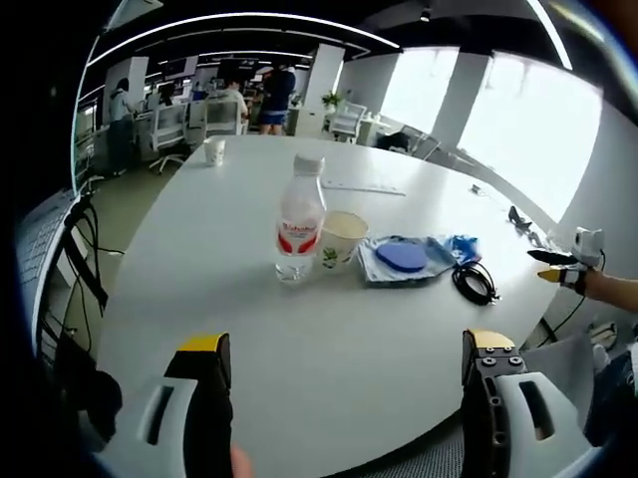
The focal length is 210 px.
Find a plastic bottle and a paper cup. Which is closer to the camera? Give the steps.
Plastic bottle: pixel (300, 223), depth ≈ 22.8 cm
Paper cup: pixel (344, 229), depth ≈ 31.4 cm
Depths: 22.8 < 31.4
Closer: plastic bottle
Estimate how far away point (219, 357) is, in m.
0.08
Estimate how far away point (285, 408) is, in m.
0.17
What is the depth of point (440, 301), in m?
0.33
